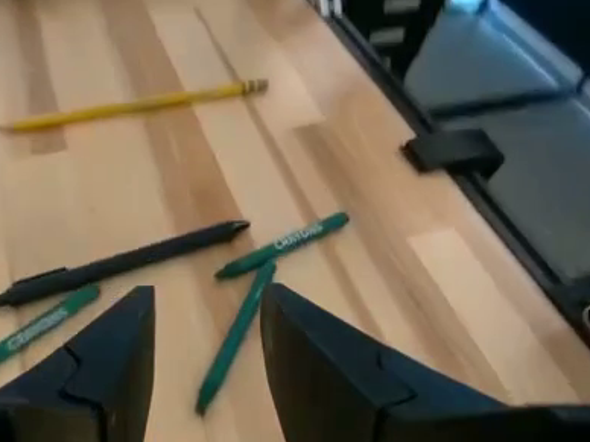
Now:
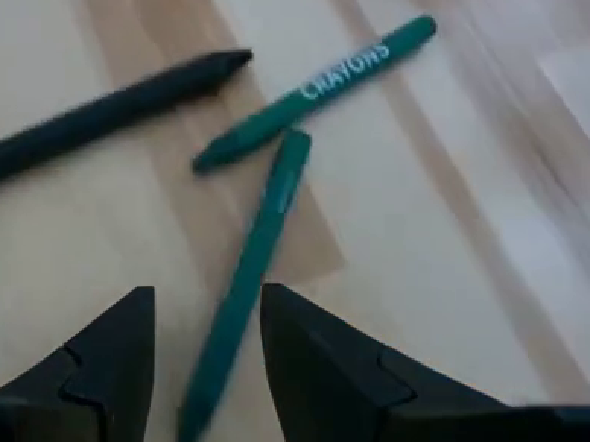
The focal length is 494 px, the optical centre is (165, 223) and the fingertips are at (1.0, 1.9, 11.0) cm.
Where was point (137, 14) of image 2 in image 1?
[191, 199]
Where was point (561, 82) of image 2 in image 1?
[420, 251]
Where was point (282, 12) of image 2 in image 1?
[267, 204]
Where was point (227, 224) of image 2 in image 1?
[231, 309]
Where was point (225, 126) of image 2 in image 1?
[233, 258]
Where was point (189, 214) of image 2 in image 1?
[212, 301]
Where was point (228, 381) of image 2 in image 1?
[225, 379]
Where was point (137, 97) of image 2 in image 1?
[190, 239]
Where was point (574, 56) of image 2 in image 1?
[428, 239]
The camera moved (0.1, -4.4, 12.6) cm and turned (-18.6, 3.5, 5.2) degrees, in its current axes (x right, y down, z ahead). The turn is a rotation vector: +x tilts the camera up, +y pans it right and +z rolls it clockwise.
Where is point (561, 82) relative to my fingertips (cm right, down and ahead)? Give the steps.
Match in image 1: (420, 251)
Lens distortion: small
With the camera's turn undone = (420, 251) rotated by (18.6, -3.5, -5.2) degrees = (387, 66)
Shift in x = 387 − 561 = -174 px
Pixels from centre = 387 − 165 = 222 px
Depth = (focal length × move right − pixels from centre × move ahead) ÷ shift = (494 × 0.1 − 222 × 12.6) ÷ (-174) = (49.4 − 2797.2) ÷ (-174) = -2747.8 ÷ (-174) = 15.8 cm
Right of the camera ≈ 12.8 cm
Down from the camera ≈ -4.6 cm
Offset = (right, down, depth) − fingertips = (12.8, -4.6, 15.8) − (1.0, 1.9, 11.0) = (11.8, -6.5, 4.8) cm
If I closed now, would that point be between the fingertips? no
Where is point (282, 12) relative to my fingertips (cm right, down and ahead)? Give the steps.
Match in image 1: (267, 204)
Lens distortion: small
With the camera's turn undone = (267, 204) rotated by (18.6, -3.5, -5.2) degrees = (232, 28)
Shift in x = 232 − 282 = -50 px
Pixels from centre = 232 − 165 = 67 px
Depth = (focal length × move right − pixels from centre × move ahead) ÷ shift = (494 × 0.1 − 67 × 12.6) ÷ (-50) = (49.4 − 844.2) ÷ (-50) = -794.8 ÷ (-50) = 15.9 cm
Right of the camera = (x − centre x) × depth ÷ focal length = (282 − 165) × 15.9 ÷ 494 = 3.8 cm
Down from the camera = (y − centre y) × depth ÷ focal length = (12 − 223) × 15.9 ÷ 494 = -6.8 cm
Offset = (right, down, depth) − fingertips = (3.8, -6.8, 15.9) − (1.0, 1.9, 11.0) = (2.8, -8.7, 4.9) cm
If I closed now, would that point be between the fingertips? no
